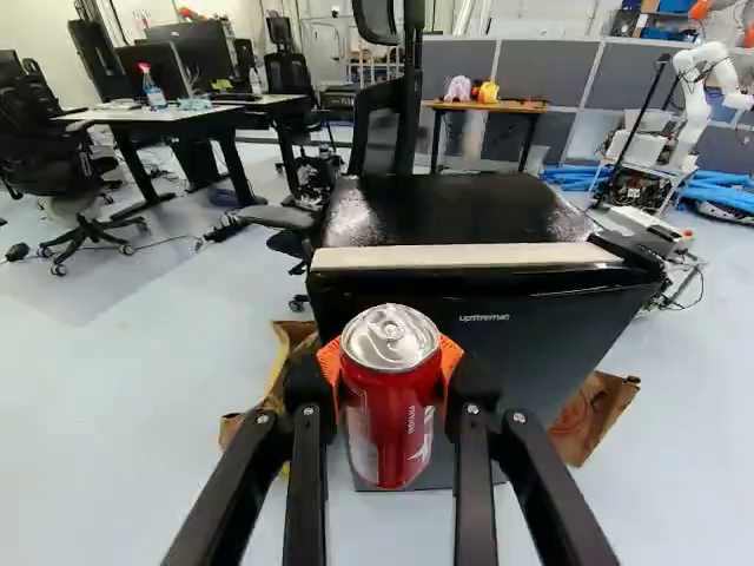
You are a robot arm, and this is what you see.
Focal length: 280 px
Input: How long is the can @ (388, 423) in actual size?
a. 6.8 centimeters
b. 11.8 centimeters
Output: b. 11.8 centimeters
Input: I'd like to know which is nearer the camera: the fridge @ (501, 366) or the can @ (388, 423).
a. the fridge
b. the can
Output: b. the can
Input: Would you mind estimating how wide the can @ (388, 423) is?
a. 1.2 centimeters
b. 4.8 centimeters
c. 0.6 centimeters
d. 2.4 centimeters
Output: b. 4.8 centimeters
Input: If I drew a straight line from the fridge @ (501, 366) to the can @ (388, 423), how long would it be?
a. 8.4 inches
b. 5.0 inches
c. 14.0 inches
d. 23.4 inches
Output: c. 14.0 inches
